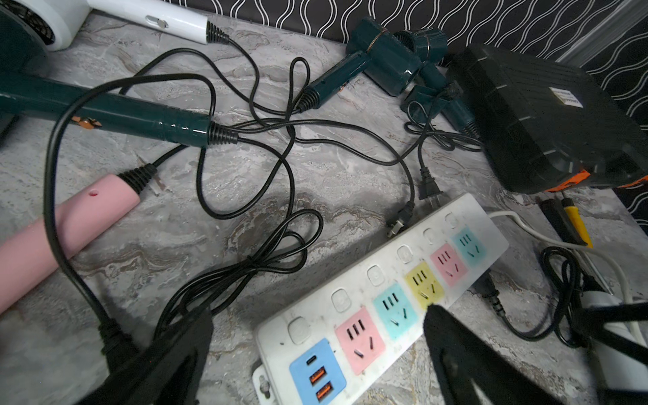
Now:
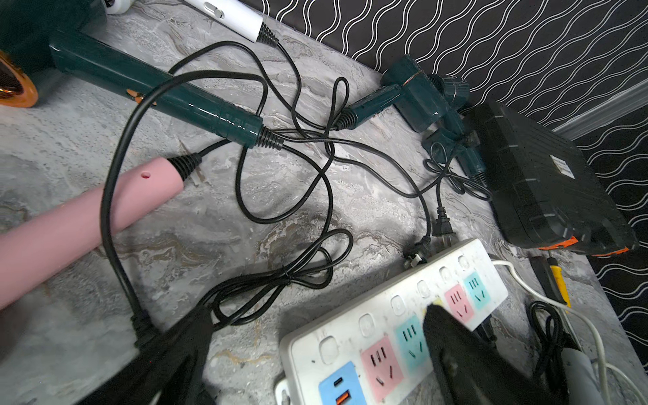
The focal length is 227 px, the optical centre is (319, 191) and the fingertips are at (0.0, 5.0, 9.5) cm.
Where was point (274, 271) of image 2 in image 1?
[240, 263]
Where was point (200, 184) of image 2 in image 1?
[161, 192]
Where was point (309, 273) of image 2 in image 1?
[280, 258]
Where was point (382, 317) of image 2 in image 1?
[358, 290]
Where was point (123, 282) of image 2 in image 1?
[87, 297]
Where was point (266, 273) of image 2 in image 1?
[232, 266]
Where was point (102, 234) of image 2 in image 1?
[54, 255]
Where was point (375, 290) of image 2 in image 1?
[351, 264]
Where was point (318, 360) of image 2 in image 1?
[287, 341]
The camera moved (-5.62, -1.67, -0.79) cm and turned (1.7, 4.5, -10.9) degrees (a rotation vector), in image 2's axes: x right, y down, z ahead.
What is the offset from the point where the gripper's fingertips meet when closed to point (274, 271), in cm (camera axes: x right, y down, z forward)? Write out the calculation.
In image 1: (240, 263)
Lens distortion: small
With the camera's turn undone = (240, 263) rotated by (-1.7, -4.5, 10.9) degrees = (205, 254)
Disparity in x = 205 - 274 = -69 px
Pixels from centre = 205 - 319 = -114 px
Depth = (focal length * move right - pixels from centre * move ahead) / disparity = (227 * (-5.62) - (-114) * (-0.79)) / (-69) = (-1275.74 - 90.06) / (-69) = -1365.8 / (-69) = 19.8 cm
Right of the camera ≈ -3.9 cm
Down from the camera ≈ 6.6 cm
Offset = (right, down, depth) - fingertips = (-3.9, 6.6, 19.8) - (0.0, 5.0, 9.5) = (-3.9, 1.6, 10.3) cm
Would closing now pinch that exact spot? no
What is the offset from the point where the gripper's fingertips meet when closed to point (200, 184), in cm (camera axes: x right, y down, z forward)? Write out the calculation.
In image 1: (161, 192)
Lens distortion: small
With the camera's turn undone = (161, 192) rotated by (-1.7, -4.5, 10.9) degrees = (136, 166)
Disparity in x = 136 - 200 = -64 px
Pixels from centre = 136 - 319 = -183 px
Depth = (focal length * move right - pixels from centre * move ahead) / disparity = (227 * (-5.62) - (-183) * (-0.79)) / (-64) = (-1275.74 - 144.57) / (-64) = -1420.31 / (-64) = 22.2 cm
Right of the camera = (x - centre x) * depth / focal length = (200 - 319) * 22.2 / 227 = -11.6 cm
Down from the camera = (y - centre y) * depth / focal length = (184 - 191) * 22.2 / 227 = -0.7 cm
Offset = (right, down, depth) - fingertips = (-11.6, -0.7, 22.2) - (0.0, 5.0, 9.5) = (-11.6, -5.7, 12.7) cm
Would closing now pinch that exact spot? no
